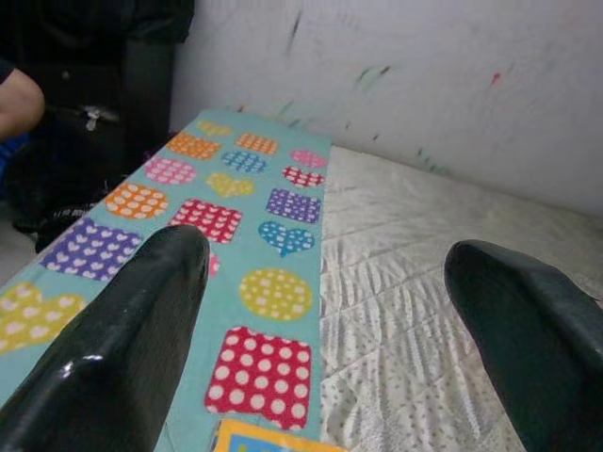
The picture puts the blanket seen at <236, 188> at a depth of 36.6 inches.
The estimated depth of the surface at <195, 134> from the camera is 44.2 inches.
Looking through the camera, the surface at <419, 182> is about 52.3 inches away.
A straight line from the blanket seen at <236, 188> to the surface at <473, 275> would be 34.2 inches long.
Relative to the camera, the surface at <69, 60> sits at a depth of 39.6 inches.
